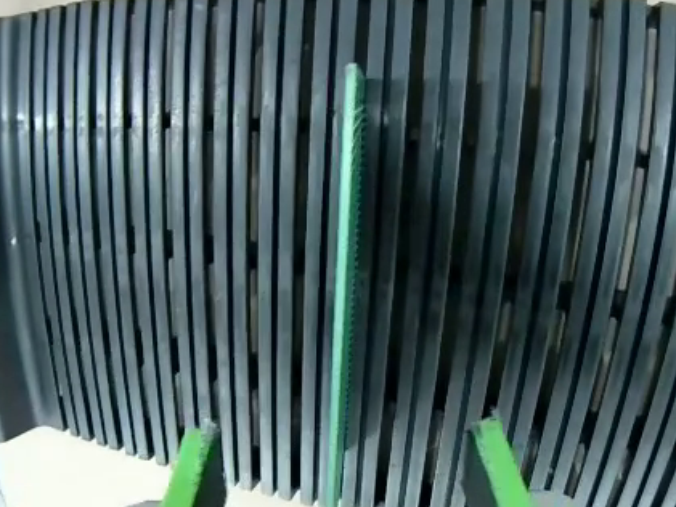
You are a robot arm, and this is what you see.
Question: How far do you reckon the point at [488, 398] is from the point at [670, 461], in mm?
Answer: 68mm

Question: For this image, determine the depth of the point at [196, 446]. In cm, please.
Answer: 13.1cm

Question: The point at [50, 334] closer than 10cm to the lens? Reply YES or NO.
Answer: NO

